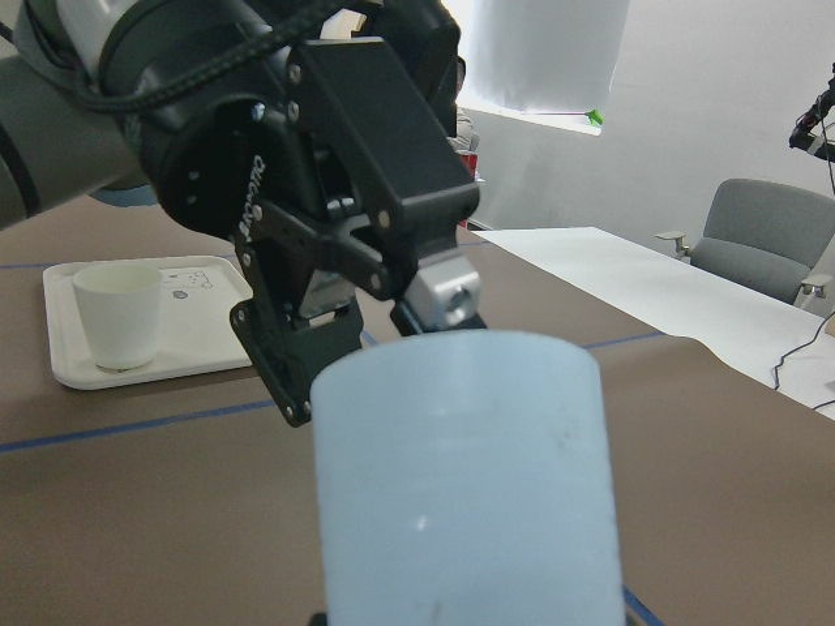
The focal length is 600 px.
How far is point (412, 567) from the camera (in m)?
0.105
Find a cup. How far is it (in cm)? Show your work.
Position in the image: (118, 294)
Endpoints: (117, 262), (117, 369)
Span in the image = 369 − 262 = 107 px
Physical span ≈ 10.0 cm
Distance = focal length × physical span / span in the image = 600 × 10.0 / 107 = 56.1 cm
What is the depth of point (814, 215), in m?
2.108
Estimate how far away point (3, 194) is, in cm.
27.9
